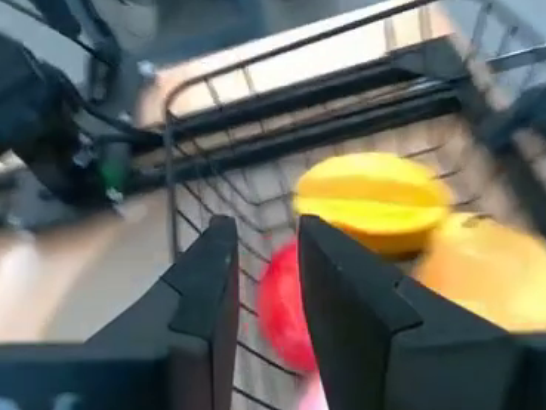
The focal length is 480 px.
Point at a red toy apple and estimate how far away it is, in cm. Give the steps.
Location: (278, 289)
Edges: (273, 254), (292, 366)
Apparent span = sqrt((292 - 273)**2 + (366 - 254)**2) = 114 px
Actual span ~ 6.7 cm
Depth = focal length * actual span / apparent span = 480 * 6.7 / 114 = 28.2 cm
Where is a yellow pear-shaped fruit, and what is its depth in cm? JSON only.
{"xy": [370, 191], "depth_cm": 33.1}
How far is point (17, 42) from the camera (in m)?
0.38
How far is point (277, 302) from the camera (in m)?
0.29
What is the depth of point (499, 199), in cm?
34.7
